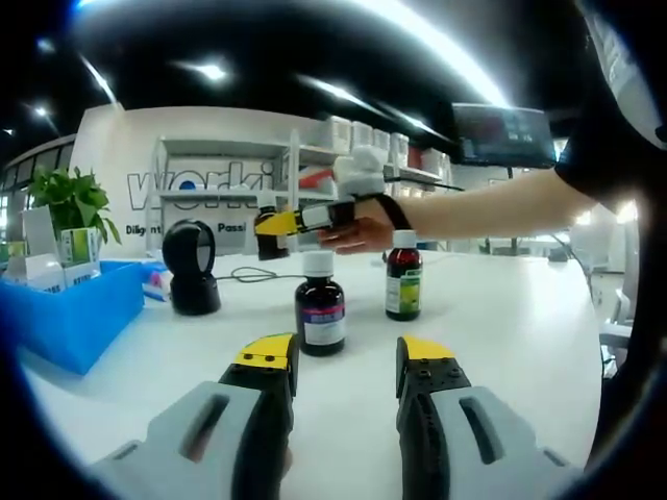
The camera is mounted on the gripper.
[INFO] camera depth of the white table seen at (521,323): 20.2 centimeters
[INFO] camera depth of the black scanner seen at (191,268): 25.0 centimeters
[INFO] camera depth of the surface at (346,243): 34.4 centimeters
